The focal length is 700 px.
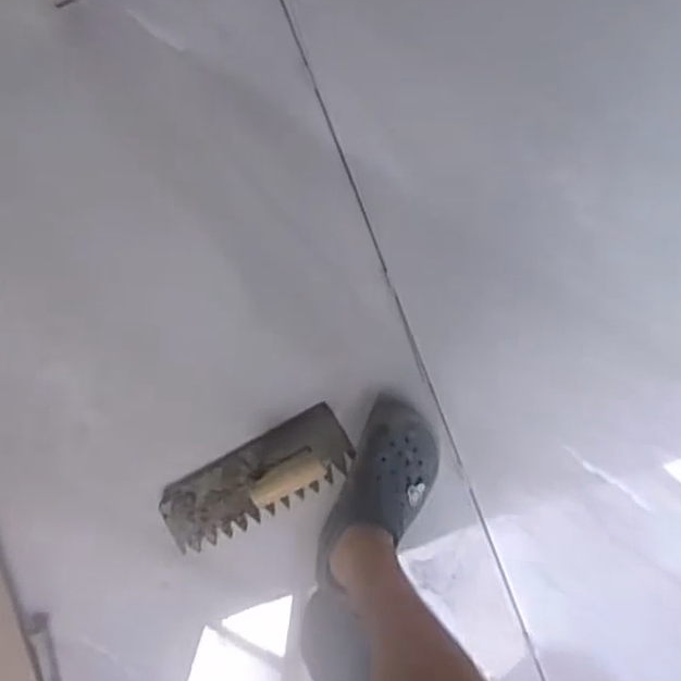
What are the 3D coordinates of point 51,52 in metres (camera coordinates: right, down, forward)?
(-0.413, -0.410, 0.922)

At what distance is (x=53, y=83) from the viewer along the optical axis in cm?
93.7

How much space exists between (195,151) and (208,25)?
180 millimetres

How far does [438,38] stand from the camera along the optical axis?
857mm

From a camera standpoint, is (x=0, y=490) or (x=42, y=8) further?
(x=0, y=490)

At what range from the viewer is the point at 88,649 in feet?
3.474

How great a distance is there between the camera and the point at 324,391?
1014 millimetres

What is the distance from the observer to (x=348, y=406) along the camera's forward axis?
1.004 meters

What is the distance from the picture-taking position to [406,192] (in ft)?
3.077

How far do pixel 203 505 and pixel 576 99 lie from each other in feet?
2.472

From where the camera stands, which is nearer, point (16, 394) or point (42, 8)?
point (42, 8)

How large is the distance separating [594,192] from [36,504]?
0.915 metres

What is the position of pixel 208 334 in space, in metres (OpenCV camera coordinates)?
(-0.198, -0.013, 1.038)

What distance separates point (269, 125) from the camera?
0.959 metres

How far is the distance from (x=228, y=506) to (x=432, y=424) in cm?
30.1

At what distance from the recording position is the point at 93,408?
103.7 centimetres

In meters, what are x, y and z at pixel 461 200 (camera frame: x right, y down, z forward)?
(0.166, -0.198, 0.966)

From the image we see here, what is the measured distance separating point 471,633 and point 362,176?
65.1 centimetres

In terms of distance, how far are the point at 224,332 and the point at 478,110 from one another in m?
0.477

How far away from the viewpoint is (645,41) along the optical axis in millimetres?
904

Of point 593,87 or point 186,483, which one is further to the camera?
point 186,483
